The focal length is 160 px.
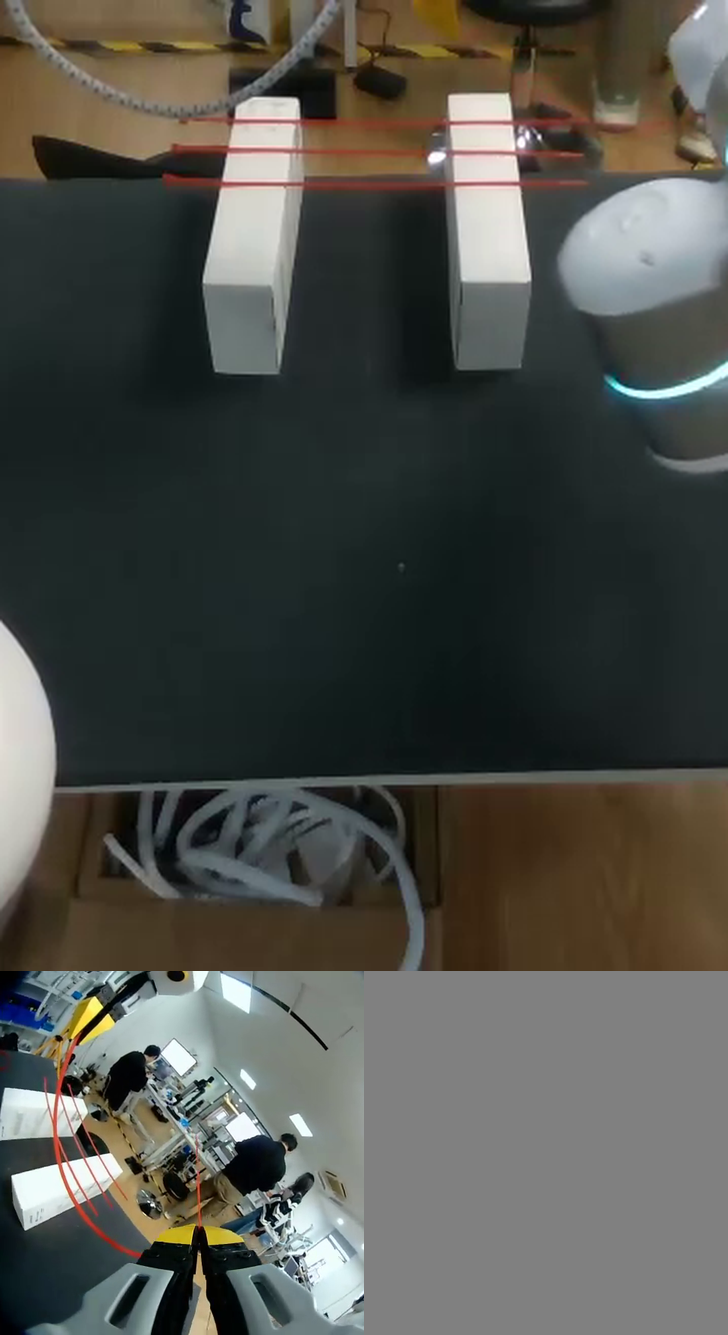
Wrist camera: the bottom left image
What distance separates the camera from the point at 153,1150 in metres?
2.119

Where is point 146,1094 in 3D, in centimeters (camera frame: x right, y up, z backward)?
(-92.6, 144.6, -376.6)

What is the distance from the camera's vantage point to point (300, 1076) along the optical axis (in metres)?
1.738

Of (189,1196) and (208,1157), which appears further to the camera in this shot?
(208,1157)

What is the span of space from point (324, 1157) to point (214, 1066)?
4994 mm

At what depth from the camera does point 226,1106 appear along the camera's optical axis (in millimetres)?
5380

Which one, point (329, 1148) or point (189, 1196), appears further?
point (329, 1148)

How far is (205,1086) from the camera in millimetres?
3836

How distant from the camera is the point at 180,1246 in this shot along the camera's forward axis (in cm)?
7.0

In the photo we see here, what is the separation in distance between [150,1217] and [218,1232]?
166.5 centimetres

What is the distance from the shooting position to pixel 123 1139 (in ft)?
6.977

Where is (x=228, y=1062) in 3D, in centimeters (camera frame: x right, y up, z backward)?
(139.1, 287.4, -430.4)

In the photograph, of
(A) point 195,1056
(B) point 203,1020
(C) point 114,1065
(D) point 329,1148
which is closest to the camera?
(C) point 114,1065

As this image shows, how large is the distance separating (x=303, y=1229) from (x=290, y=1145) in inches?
162.29

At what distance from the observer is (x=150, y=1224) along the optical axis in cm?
152.2

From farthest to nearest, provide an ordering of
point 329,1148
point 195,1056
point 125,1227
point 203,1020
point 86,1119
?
point 195,1056, point 203,1020, point 329,1148, point 86,1119, point 125,1227

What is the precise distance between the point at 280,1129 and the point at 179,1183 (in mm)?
4052

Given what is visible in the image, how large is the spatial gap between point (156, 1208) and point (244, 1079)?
4365 millimetres

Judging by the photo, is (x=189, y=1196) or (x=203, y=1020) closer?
(x=189, y=1196)

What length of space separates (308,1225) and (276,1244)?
116.15 inches

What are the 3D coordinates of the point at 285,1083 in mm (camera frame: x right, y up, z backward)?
(1915, 1346, -2354)

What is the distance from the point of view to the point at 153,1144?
7.011 feet

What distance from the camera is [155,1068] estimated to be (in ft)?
7.395
